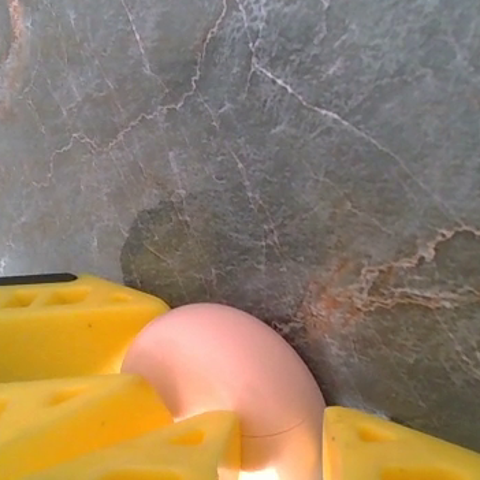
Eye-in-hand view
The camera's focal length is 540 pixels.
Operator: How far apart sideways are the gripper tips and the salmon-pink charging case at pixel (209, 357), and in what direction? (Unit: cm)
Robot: left 1.3
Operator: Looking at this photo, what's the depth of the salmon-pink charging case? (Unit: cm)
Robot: 9.8
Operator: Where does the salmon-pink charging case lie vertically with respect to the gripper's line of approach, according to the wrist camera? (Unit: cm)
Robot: up 0.8
